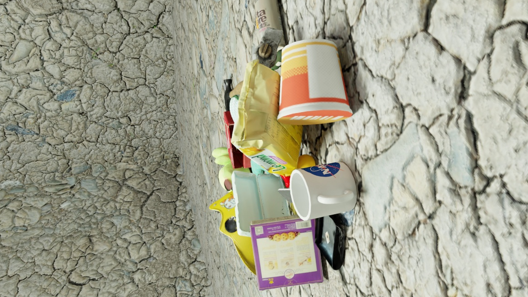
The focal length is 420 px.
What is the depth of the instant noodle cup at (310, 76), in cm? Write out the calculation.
Edges: (314, 39), (314, 124)
Actual size ≈ 14.5 cm
Apparent size = 124 − 39 = 85 px
Distance = focal length × actual size ÷ apparent size = 420 × 14.5 ÷ 85 = 71.6 cm
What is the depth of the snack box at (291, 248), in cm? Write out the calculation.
Edges: (281, 217), (290, 286)
Actual size ≈ 15.2 cm
Apparent size = √((290 − 281)² + (286 − 217)²) = 70 px
Distance = focal length × actual size ÷ apparent size = 420 × 15.2 ÷ 70 = 91.2 cm
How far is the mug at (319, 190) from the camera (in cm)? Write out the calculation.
Edges: (290, 197), (356, 184)
Actual size ≈ 11.8 cm
Apparent size = √((356 − 290)² + (197 − 184)²) = 67 px
Distance = focal length × actual size ÷ apparent size = 420 × 11.8 ÷ 67 = 74.0 cm
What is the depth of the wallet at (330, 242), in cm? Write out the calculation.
Edges: (335, 214), (335, 270)
Actual size ≈ 11.0 cm
Apparent size = 270 − 214 = 56 px
Distance = focal length × actual size ÷ apparent size = 420 × 11.0 ÷ 56 = 82.5 cm
